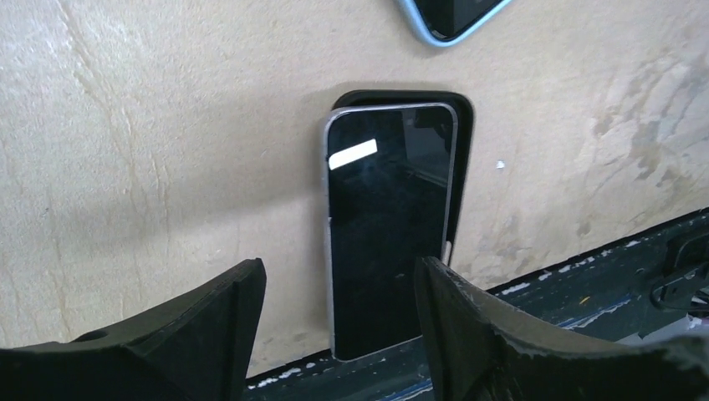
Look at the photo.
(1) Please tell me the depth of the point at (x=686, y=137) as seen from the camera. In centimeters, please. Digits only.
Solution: 26.6
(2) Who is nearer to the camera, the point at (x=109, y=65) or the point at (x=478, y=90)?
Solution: point at (x=109, y=65)
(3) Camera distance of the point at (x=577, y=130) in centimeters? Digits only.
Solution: 22.8
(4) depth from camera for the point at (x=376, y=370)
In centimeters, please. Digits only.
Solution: 25.3
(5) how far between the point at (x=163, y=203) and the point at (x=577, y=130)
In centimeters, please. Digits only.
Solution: 24.3
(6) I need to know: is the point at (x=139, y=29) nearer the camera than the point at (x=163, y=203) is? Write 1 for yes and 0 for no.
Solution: 1
